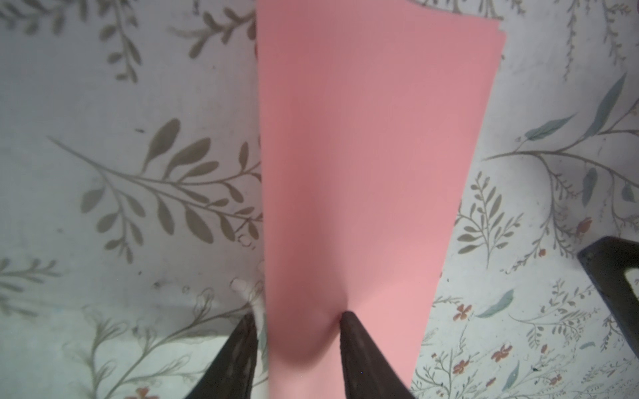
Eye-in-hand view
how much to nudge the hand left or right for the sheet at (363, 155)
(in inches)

1 inch to the right

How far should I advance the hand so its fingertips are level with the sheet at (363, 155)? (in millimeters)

About 17 millimeters

